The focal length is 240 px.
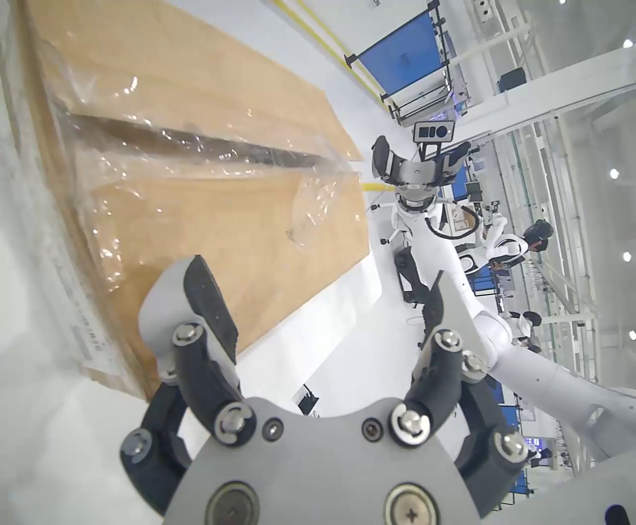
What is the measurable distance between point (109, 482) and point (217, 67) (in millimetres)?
355

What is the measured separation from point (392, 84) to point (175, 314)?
4.35m

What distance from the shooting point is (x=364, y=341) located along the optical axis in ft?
6.97

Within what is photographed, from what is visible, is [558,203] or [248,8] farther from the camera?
[558,203]

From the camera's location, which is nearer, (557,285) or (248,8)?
(248,8)

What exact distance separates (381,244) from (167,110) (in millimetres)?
2745

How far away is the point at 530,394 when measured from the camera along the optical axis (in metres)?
0.40

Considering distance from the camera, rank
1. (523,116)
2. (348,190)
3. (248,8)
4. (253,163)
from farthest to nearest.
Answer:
1. (523,116)
2. (248,8)
3. (348,190)
4. (253,163)

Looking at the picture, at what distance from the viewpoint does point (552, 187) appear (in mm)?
4258

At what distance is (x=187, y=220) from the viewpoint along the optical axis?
5.09 inches

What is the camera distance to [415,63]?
116.96 inches

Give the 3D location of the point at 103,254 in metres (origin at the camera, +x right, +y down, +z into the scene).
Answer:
(-0.095, -0.004, 0.098)

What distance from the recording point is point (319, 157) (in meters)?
0.24

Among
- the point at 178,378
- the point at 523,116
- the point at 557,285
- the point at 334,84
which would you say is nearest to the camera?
the point at 178,378

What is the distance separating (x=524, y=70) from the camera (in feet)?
12.77

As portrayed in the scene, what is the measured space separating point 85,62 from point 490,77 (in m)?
6.11

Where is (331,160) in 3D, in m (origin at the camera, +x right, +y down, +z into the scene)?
(0.010, -0.112, 0.259)

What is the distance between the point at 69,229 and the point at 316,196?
7.35 inches

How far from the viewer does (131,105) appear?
0.11 meters

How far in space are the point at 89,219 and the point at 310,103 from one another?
0.26m

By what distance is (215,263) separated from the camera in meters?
0.14

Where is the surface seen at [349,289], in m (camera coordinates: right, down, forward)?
(0.074, 0.070, 0.640)
